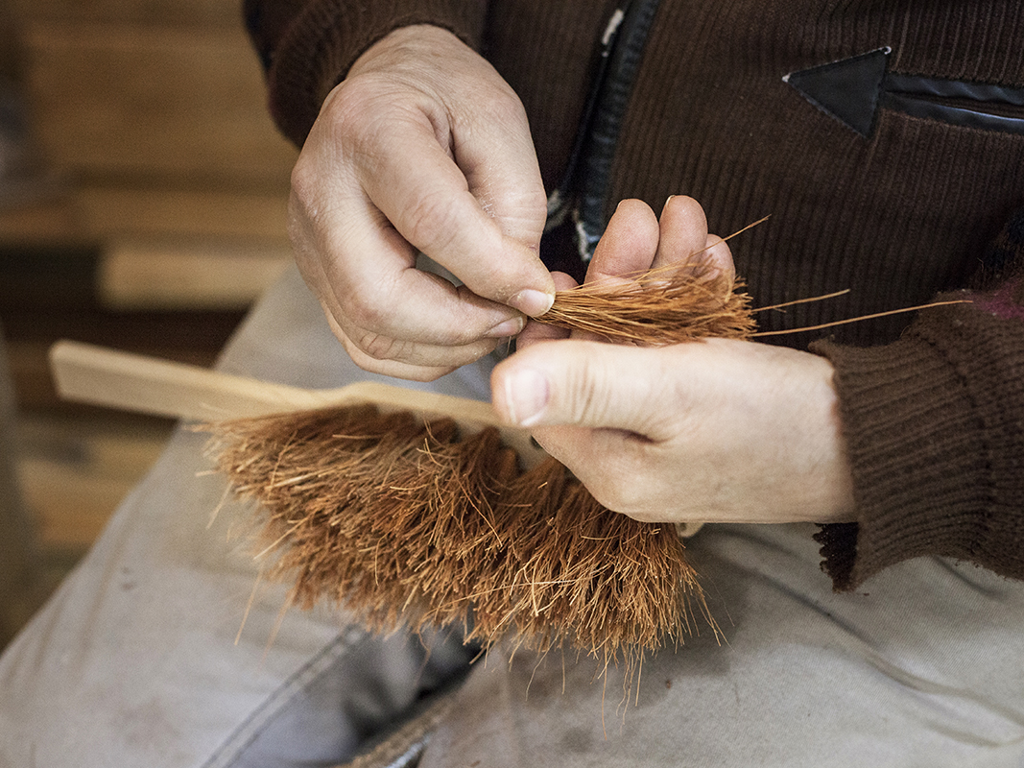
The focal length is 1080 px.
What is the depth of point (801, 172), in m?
0.366
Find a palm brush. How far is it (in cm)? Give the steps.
Location: (436, 492)
Edge pixels: (61, 395), (676, 533)
Size in pixels = √((676 − 61)² + (533 − 395)²) = 630 px
True size ≈ 22.5 cm
Depth = focal length × true size / size in pixels = 1080 × 22.5 / 630 = 38.6 cm
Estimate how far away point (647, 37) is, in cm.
38.5
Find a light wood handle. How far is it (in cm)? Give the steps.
Location: (250, 396)
Edge pixels: (50, 366), (701, 524)
Size in pixels = √((701 − 50)² + (524 − 366)²) = 670 px
True size ≈ 30.5 cm
Depth = focal length × true size / size in pixels = 1080 × 30.5 / 670 = 49.2 cm
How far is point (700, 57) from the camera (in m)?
0.376
